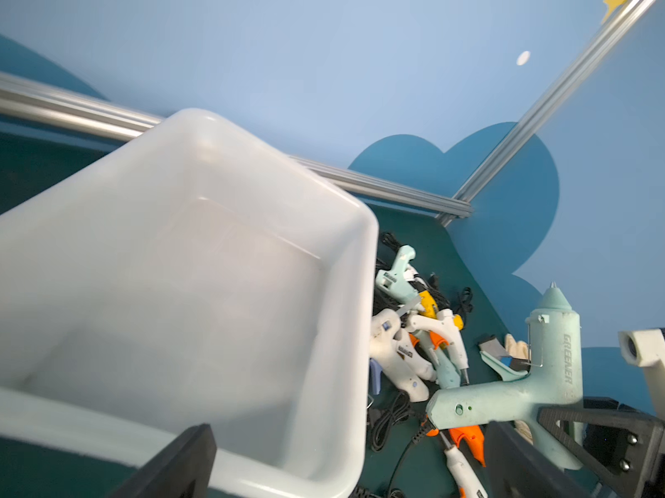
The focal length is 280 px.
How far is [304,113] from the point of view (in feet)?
1.71

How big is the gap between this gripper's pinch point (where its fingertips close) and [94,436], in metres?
0.16

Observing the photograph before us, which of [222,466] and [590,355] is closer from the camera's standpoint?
[222,466]

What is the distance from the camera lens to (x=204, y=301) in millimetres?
359

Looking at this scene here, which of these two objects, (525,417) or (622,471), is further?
(525,417)

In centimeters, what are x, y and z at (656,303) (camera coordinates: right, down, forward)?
(62.9, 9.8, 49.2)

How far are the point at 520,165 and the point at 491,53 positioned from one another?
0.29m

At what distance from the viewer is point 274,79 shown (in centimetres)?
46.6

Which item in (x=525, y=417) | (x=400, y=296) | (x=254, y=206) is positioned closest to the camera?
(x=525, y=417)

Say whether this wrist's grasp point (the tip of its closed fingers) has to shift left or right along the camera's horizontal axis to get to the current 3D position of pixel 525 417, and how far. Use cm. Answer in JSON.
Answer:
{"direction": "right", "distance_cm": 18.4}

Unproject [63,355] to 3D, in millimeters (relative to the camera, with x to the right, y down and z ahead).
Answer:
(-245, 92, 267)

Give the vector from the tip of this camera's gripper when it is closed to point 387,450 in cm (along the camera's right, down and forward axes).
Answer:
(6.6, 19.1, 25.6)

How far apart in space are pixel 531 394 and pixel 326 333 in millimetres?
234

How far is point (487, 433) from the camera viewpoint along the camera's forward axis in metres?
0.08

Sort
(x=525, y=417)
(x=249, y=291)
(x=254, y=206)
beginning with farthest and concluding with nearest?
(x=254, y=206), (x=249, y=291), (x=525, y=417)

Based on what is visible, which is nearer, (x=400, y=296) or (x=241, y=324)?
(x=241, y=324)

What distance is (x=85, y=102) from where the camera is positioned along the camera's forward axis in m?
0.38

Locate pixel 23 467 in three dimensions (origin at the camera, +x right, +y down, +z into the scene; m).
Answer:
(-0.240, 0.159, 0.222)

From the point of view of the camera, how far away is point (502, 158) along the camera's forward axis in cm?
72.8

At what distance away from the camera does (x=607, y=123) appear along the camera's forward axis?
0.57m

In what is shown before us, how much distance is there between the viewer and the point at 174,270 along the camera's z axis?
0.36m

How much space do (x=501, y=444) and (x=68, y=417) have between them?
214 millimetres

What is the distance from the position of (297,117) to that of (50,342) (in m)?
0.44

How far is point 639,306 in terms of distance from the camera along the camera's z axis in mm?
510

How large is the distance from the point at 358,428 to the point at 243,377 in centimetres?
15.6

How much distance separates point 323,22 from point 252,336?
1.404ft

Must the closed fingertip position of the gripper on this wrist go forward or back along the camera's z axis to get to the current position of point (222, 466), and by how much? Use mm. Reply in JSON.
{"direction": "forward", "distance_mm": 84}
